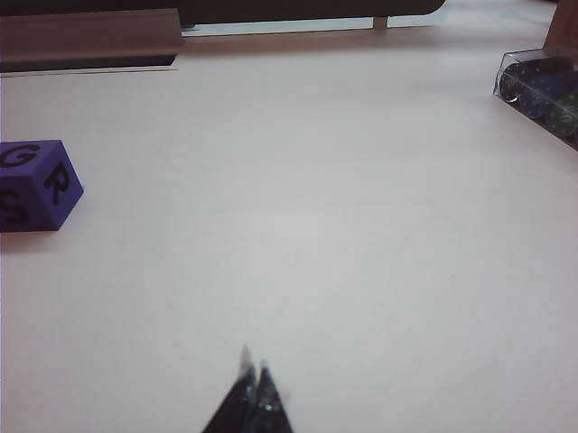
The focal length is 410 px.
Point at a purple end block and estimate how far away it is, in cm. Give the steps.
Pixel: (41, 189)
Edge pixels: (41, 141), (41, 230)
Apparent span = 230 - 141 = 89 px
Real span: about 6.8 cm
Depth = focal length * real span / apparent span = 410 * 6.8 / 89 = 31.3 cm
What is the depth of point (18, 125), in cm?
45.7
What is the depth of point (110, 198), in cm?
34.2
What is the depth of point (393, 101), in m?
0.471
